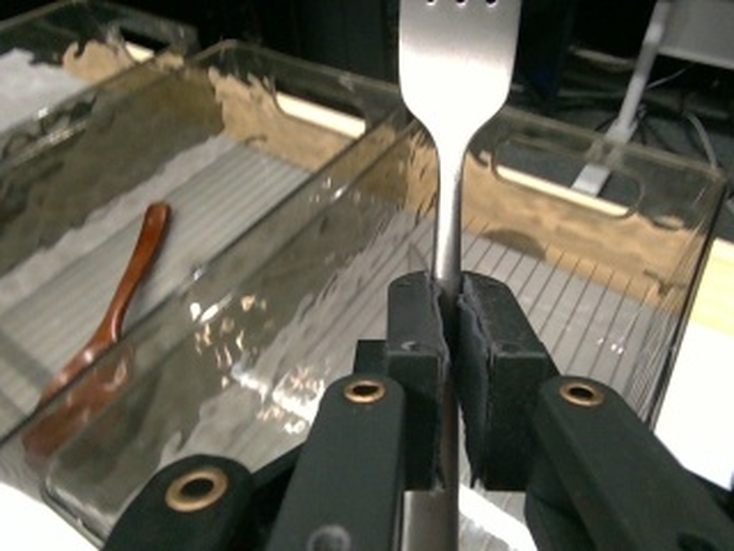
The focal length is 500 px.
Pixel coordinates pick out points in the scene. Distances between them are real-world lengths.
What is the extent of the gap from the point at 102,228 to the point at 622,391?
324 millimetres

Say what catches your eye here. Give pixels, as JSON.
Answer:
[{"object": "metal fork", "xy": [457, 70]}]

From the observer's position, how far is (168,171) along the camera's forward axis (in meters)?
0.36

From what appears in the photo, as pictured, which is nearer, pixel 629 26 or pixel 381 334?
pixel 381 334

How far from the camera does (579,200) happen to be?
0.28 metres

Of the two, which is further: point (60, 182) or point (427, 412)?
point (60, 182)

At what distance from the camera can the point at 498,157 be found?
0.29 m

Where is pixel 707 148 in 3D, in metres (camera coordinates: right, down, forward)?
(0.999, -0.373, 1.399)

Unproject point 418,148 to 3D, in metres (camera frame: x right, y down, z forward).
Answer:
(0.032, -0.077, 0.302)

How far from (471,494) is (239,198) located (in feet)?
0.81

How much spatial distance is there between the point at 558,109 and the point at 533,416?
1707 millimetres

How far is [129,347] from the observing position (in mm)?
190

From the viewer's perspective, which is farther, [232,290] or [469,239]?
[469,239]

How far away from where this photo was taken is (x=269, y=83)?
0.36 m

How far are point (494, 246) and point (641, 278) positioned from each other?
0.09m

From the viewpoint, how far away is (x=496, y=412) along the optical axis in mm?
76

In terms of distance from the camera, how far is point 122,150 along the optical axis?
32.2 centimetres

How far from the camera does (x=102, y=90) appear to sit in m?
0.33
